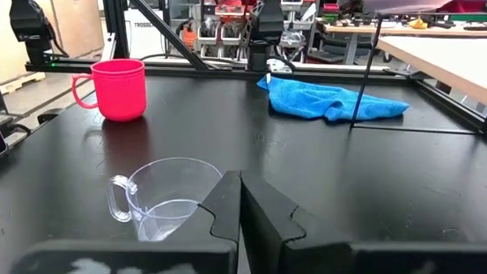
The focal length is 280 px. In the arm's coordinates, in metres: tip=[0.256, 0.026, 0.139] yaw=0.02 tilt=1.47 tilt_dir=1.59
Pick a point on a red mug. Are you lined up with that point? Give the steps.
Red mug: at (117, 75)
Spot straight below the gripper: below the picture
Error right in the picture: about -0.157 m
Error up in the picture: about 0.348 m
Picture right, in the arm's axes = (cos(yaw), sin(yaw)) = (cos(0.02), sin(0.02)) = (1.000, 0.020)
Picture up, in the arm's axes = (-sin(yaw), cos(yaw)) = (-0.020, 1.000)
Move = error right * picture right + error up * picture up = -0.157 * (1.000, 0.020) + 0.348 * (-0.020, 1.000) = (-0.164, 0.345) m
Target = tip + move = (0.256, 0.026) + (-0.164, 0.345) = (0.092, 0.371) m
Length of the move = sqrt((-0.164)^2 + 0.345^2) = 0.382 m
Lined up (within 0.02 m)? 0.382 >= 0.02, so no
